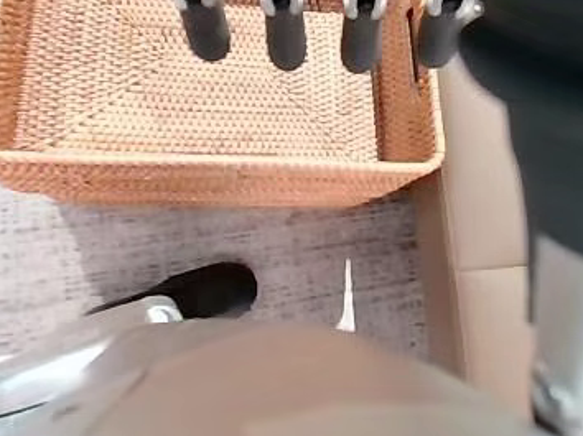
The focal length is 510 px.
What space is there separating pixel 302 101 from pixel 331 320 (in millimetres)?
270

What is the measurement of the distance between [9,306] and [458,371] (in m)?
0.48

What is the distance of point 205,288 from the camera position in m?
0.60

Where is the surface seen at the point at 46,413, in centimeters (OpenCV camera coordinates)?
(-8.8, 7.1, 19.6)

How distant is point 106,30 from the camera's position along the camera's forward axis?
547 millimetres

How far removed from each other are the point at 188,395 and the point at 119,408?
2.0cm

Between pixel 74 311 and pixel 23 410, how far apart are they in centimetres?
35.9

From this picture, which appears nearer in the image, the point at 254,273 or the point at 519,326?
the point at 519,326

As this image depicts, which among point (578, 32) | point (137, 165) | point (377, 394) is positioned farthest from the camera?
point (137, 165)

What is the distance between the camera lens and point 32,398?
0.27 metres

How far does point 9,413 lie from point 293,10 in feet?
0.80

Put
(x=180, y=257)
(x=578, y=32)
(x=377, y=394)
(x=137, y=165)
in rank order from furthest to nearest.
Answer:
(x=180, y=257) → (x=137, y=165) → (x=377, y=394) → (x=578, y=32)

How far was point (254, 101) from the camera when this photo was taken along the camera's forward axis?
0.55 metres

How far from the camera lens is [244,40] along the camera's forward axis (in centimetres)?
56.5

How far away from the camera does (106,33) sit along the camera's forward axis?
21.51 inches

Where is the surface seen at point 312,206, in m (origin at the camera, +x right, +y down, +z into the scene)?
(0.025, -0.014, 0.607)

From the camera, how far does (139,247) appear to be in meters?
0.63

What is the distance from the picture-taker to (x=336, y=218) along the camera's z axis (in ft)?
2.18

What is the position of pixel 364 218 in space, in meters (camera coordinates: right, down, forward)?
(0.096, 0.000, 0.667)

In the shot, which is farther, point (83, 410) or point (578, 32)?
point (83, 410)

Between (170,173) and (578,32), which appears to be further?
(170,173)

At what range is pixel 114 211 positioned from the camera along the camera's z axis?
2.067ft

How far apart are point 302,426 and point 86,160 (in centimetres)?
34.4
